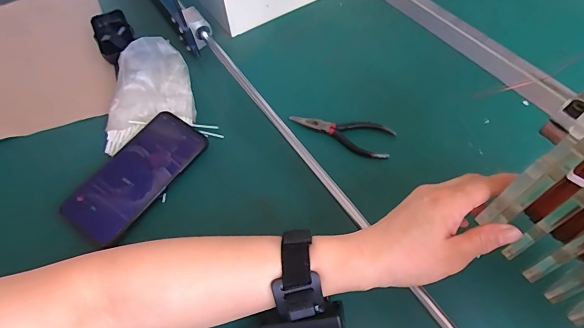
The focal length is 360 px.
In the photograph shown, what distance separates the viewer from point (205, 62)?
0.521 meters

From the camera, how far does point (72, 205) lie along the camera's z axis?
387mm

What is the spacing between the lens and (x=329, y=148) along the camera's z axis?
18.55 inches

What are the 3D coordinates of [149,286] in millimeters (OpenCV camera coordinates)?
(-102, 88, 257)

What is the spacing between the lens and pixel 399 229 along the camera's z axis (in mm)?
265

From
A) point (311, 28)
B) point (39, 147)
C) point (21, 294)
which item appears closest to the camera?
point (21, 294)

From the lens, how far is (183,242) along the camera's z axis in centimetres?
28.3

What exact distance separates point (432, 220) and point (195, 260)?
0.175 m

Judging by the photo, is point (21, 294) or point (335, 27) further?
point (335, 27)

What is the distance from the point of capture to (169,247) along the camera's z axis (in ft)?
0.906

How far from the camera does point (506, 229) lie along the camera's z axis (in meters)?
0.258

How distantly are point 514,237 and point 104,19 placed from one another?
2.052 ft

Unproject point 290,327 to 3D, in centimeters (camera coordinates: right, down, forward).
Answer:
(-0.1, 13.3, 29.2)

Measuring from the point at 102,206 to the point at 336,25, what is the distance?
1.403ft

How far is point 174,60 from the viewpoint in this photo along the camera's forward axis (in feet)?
1.679

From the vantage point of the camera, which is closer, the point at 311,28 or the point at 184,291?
the point at 184,291

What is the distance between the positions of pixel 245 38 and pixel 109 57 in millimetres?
201

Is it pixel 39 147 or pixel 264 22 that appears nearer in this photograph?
pixel 39 147

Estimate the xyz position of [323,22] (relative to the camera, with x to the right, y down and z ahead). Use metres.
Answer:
(0.050, -0.225, 0.572)

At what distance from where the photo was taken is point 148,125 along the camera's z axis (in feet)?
1.449

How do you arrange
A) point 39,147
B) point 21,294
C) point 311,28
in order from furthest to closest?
point 311,28, point 39,147, point 21,294

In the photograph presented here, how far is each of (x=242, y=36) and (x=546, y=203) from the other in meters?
0.477

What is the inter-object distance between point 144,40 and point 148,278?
354mm
